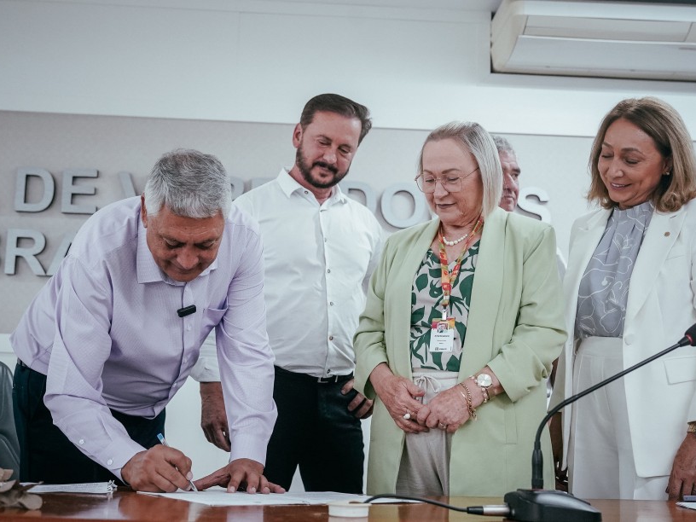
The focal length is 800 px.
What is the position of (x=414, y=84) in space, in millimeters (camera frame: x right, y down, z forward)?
(375, -1005, 4521)

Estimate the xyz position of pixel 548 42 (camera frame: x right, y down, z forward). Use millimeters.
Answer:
(1070, -1170, 4255)

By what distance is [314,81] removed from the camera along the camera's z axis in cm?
451

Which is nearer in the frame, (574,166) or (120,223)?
(120,223)

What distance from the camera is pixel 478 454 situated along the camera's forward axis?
204cm

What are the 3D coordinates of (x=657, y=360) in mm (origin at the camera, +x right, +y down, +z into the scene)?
(881, 283, 2264)

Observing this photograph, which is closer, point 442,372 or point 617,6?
point 442,372

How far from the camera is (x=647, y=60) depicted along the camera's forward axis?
4.41 meters

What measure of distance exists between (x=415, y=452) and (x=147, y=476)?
0.73 meters

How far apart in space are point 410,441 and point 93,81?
10.4 ft

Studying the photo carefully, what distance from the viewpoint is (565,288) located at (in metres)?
2.53

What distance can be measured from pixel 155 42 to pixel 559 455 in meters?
3.23

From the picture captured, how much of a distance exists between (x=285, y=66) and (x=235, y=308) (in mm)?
2509

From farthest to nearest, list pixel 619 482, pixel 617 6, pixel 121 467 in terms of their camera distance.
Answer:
pixel 617 6
pixel 619 482
pixel 121 467

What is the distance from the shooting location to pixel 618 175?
243 centimetres

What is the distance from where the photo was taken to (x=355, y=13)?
4.56 m

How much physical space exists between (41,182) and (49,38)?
83 cm

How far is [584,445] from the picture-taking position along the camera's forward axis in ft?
7.78

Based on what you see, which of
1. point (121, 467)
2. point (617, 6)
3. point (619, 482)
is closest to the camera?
point (121, 467)

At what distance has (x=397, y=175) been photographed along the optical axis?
14.5 ft

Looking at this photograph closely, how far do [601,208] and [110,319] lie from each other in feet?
5.23

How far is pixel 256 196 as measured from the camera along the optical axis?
10.5ft

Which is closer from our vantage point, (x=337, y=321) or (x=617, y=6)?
(x=337, y=321)
